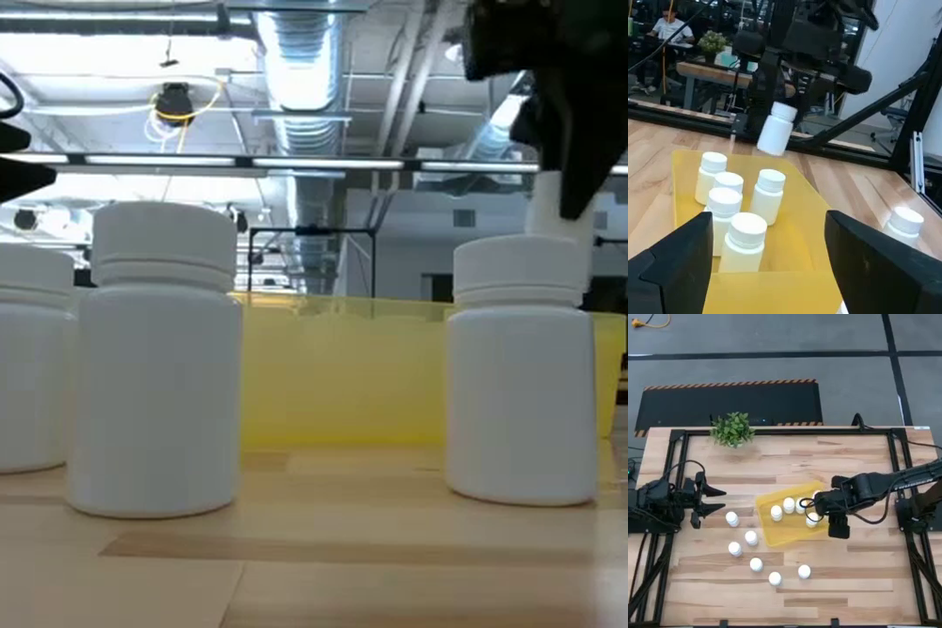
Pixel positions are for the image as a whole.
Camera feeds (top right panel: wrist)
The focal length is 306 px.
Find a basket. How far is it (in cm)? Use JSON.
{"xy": [808, 203], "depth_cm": 41.0}
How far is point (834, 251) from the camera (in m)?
0.097
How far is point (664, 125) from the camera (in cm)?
74.2
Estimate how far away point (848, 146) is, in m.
0.818
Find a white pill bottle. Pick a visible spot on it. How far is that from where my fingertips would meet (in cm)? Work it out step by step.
Where the fingertips would meet: pixel (773, 226), depth ≈ 11.0 cm
White pill bottle: pixel (775, 131), depth ≈ 42.2 cm
Forward = object depth - fingertip depth = 42.2 - 11.0 = 31.2 cm
Right of the fingertips ≈ 3.2 cm
Down from the fingertips ≈ -7.6 cm
Distance = √(forward² + right² + down²) = √(31.2² + 3.2² + (-7.6)²) = 32.3 cm
